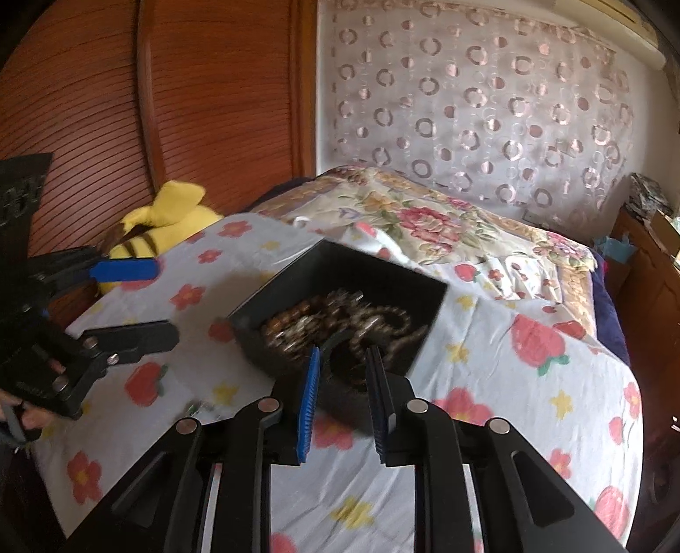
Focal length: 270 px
camera to the spot at pixel x=370, y=189 distance pls
No need to be exact.
~1.1 metres
How far is the spot at pixel x=543, y=227 from where the picture was taken? No need to be exact.
~1.5 metres
which of the spot at pixel x=376, y=66 and the spot at pixel x=347, y=129 does the camera see from farther away
The spot at pixel x=347, y=129
How far is the spot at pixel x=532, y=394 away from the spot at pixel x=201, y=82? No need to be exact.
~1.1 metres
Depth reading at the spot at pixel x=459, y=87? No need to be exact.
~1.4 metres
Checking: how far is the spot at pixel x=201, y=82 from my camera right now? No need to be exact.
~0.6 metres
